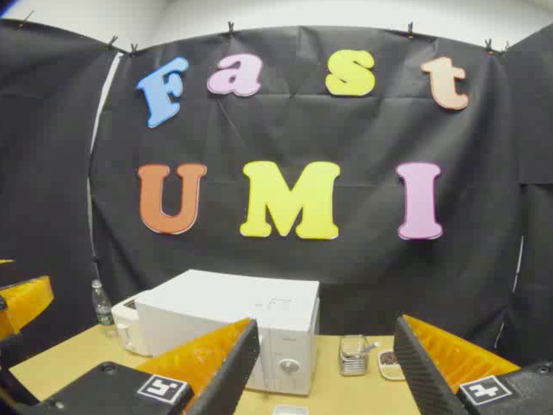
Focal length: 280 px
[INFO] closest to lens, pixel 201,286 or pixel 164,121: pixel 201,286
[INFO] how much farther pixel 181,165 is than pixel 379,196: 0.148 m
[INFO] the microwave at 226,297 z-depth: 0.628 m
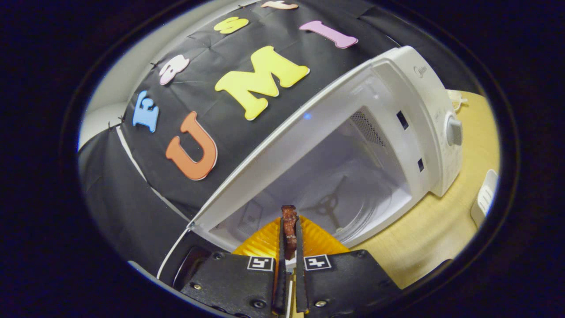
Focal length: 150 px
[INFO] closest to lens, pixel 212,138 or pixel 306,141: pixel 306,141
[INFO] the food at 289,229 z-depth: 0.116 m
